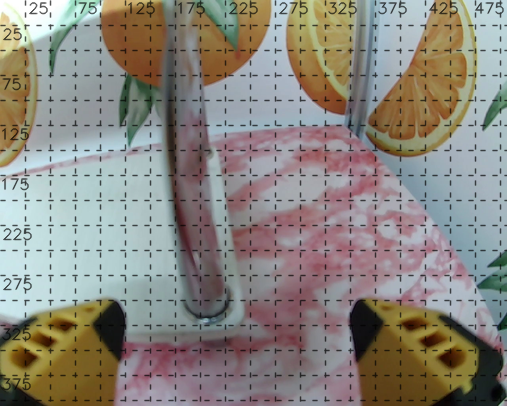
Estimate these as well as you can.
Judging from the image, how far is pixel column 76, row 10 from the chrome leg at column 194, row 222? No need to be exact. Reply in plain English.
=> About 17 inches, straight-line.
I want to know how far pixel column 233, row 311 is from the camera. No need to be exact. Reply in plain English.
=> 5 inches or so.
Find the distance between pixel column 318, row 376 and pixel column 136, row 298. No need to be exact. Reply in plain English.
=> I'd say 6 inches.
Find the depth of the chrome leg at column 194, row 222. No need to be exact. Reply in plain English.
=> Around 4 inches.
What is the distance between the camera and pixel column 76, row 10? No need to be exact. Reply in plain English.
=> 11 inches from the camera.
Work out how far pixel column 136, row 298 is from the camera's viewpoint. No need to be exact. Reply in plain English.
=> I'd estimate 6 inches.
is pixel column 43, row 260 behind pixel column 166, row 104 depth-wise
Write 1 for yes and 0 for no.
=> 1
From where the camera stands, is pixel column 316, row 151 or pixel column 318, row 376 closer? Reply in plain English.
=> Pretty sure it's pixel column 318, row 376.
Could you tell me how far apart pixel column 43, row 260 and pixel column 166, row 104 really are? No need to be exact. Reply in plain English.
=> About 7 inches, straight-line.
